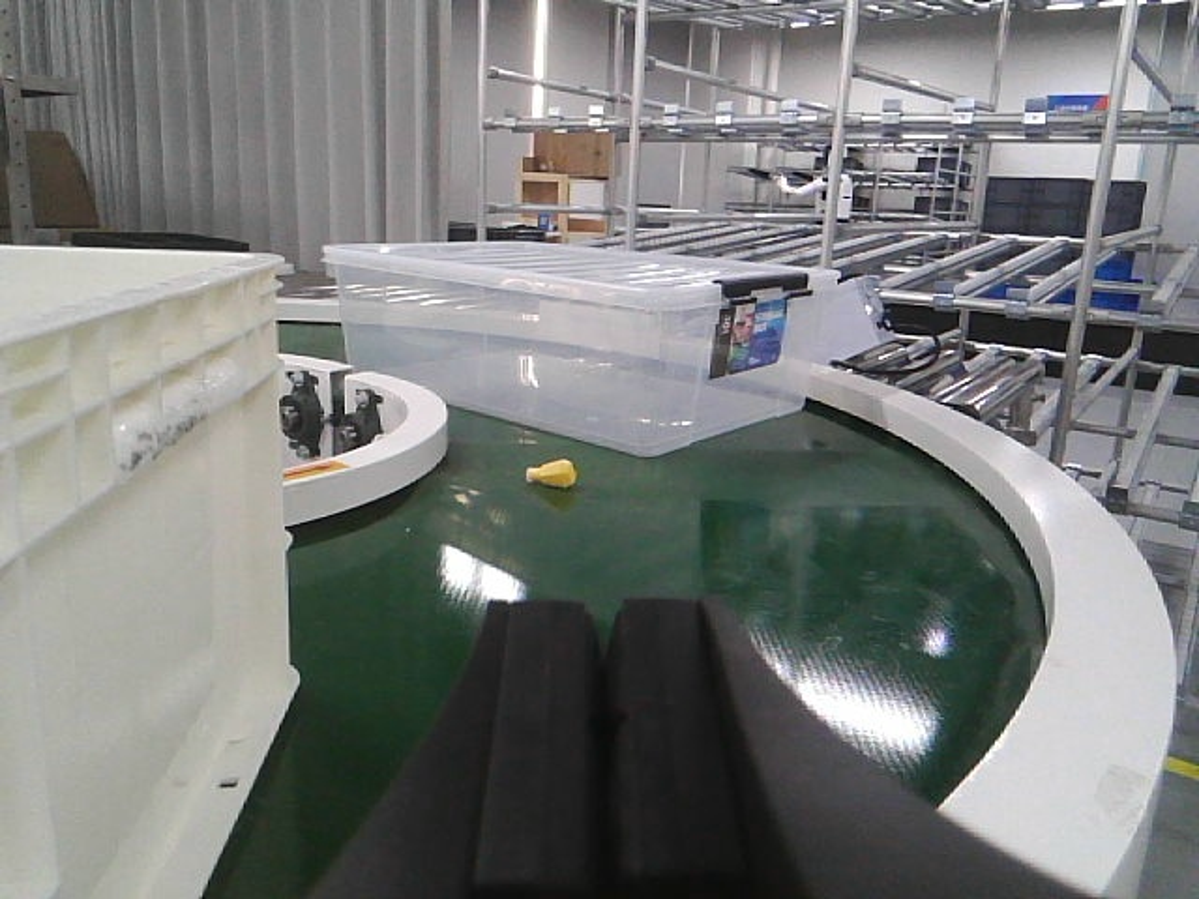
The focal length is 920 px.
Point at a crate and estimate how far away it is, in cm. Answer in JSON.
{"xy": [606, 347], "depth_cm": 94.9}
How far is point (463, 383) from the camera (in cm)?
111.9
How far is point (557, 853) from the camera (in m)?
0.075
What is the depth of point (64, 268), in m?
0.441
